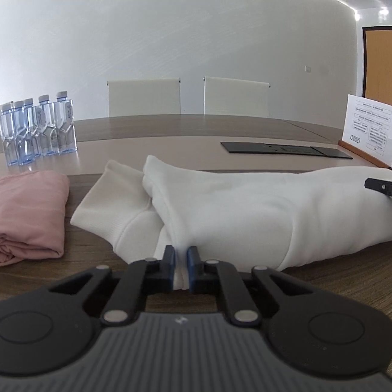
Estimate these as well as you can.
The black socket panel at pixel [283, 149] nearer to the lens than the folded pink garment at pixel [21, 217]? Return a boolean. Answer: False
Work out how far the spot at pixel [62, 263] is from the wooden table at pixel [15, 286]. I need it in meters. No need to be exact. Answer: 0.06 meters
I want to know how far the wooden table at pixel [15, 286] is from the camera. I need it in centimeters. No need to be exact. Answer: 15 centimeters
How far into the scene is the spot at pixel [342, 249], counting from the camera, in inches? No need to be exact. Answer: 7 inches
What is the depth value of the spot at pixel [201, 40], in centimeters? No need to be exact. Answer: 187 centimeters
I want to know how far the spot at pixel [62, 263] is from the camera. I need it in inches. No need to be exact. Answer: 7 inches
